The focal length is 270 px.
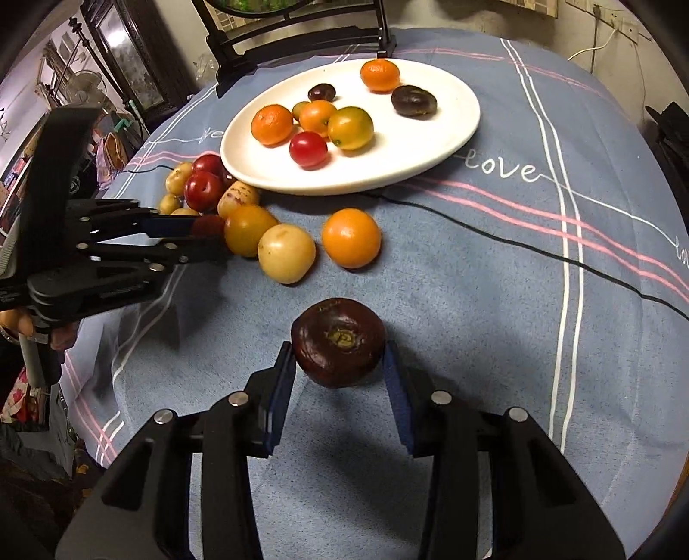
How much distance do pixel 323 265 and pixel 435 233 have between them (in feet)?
0.251

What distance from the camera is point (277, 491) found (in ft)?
0.379

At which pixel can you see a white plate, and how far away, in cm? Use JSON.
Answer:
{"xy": [435, 155], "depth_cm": 15.0}

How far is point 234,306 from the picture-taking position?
179 millimetres

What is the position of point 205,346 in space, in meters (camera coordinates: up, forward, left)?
(-0.047, 0.170, 0.098)

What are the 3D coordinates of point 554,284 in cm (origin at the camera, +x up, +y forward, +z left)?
(-0.2, 12.8, -13.5)

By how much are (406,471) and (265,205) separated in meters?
0.219

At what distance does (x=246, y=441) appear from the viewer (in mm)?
63

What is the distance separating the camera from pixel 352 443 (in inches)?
4.82

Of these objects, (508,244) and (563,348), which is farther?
(508,244)

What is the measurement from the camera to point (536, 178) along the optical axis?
15.7 cm

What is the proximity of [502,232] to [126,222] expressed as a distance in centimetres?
27.0

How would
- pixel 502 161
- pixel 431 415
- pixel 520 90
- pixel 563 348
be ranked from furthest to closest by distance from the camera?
pixel 520 90 → pixel 502 161 → pixel 563 348 → pixel 431 415

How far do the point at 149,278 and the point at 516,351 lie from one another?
0.201 meters

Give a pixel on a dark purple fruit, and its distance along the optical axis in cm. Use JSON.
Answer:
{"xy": [338, 342], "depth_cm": 10.9}

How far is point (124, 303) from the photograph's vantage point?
4.03 inches

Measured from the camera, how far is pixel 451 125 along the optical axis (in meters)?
0.189

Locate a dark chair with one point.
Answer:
[308, 47]

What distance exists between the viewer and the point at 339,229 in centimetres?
15.1

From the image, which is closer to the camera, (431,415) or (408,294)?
(431,415)
